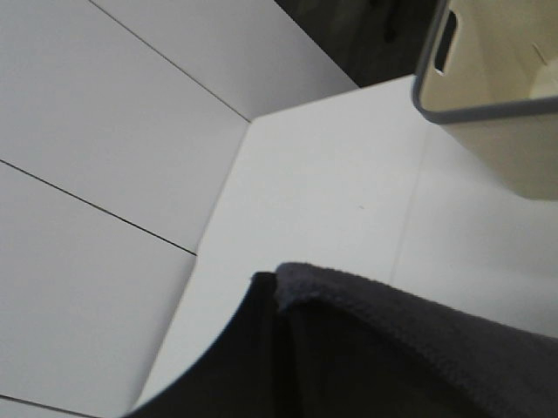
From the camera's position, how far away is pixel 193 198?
113.0 cm

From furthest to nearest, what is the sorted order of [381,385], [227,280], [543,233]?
1. [227,280]
2. [543,233]
3. [381,385]

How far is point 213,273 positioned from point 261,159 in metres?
0.308

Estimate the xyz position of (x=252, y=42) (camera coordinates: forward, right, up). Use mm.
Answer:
(1286, -74, 441)

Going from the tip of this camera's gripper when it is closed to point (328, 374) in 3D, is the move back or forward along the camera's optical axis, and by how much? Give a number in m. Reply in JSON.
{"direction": "back", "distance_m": 0.050}

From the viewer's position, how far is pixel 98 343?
37.92 inches

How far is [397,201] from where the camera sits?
2.315 ft

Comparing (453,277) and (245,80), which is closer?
(453,277)

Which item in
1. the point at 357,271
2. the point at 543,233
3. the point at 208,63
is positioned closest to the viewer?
the point at 543,233

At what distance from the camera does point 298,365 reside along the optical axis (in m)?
0.074

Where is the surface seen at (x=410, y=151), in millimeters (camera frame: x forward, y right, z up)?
(735, 226, 65)

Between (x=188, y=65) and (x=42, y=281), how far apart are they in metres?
0.631

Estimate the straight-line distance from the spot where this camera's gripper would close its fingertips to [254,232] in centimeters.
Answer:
85.3

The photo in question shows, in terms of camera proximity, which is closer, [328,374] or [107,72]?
[328,374]

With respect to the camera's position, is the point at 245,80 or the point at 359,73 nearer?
the point at 245,80

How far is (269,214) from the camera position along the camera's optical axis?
3.137 feet

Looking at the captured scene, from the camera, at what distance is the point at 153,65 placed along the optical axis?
1095mm

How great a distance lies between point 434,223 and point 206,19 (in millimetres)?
873

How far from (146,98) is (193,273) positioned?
1.488 ft

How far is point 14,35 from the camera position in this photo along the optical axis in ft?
2.925

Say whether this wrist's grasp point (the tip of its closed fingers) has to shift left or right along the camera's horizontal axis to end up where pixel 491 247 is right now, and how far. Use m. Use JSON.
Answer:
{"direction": "right", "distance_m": 0.275}

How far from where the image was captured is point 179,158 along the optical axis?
111.7cm

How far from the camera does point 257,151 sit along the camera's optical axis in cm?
113.2

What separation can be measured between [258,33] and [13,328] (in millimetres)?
988

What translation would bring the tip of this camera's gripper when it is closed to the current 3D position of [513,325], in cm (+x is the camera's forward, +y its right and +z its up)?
(37.6, 27.0, -12.3)

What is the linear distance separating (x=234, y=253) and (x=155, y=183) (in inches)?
10.91

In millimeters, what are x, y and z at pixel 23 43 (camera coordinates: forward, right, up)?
(903, -527, 306)
